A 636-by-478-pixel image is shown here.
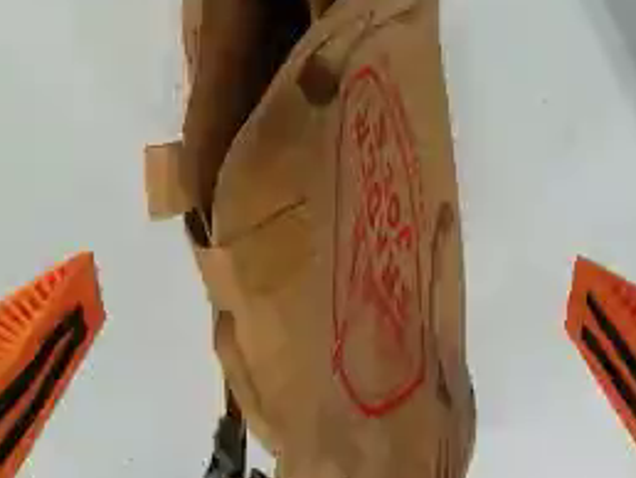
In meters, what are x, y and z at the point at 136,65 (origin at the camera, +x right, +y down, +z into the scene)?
(-0.138, -0.133, 0.437)

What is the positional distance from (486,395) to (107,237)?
0.368 metres

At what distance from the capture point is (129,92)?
444mm

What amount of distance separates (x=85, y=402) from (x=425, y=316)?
0.321 metres

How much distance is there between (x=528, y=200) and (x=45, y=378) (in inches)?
17.17

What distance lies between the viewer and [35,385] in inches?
5.92

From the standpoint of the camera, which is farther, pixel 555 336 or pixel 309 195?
pixel 555 336

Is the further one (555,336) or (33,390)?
(555,336)

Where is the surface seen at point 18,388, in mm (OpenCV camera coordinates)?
(-68, 33, 142)

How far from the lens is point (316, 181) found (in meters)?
0.214

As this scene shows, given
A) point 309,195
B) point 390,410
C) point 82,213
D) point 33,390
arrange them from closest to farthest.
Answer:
point 33,390
point 309,195
point 390,410
point 82,213

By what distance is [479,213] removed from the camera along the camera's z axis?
0.506 metres

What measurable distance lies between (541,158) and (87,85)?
373 millimetres

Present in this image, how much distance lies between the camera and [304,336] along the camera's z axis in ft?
0.680

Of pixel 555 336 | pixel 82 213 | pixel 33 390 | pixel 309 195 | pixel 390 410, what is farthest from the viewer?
pixel 555 336

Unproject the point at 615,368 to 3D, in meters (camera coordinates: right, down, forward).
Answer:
(0.076, 0.033, 0.156)

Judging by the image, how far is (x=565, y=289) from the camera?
53.9cm

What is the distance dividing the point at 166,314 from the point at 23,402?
0.372 metres

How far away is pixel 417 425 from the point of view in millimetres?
335

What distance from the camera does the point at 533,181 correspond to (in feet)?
1.639

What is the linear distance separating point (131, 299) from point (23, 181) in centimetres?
12.8

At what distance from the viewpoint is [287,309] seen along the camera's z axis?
0.196m
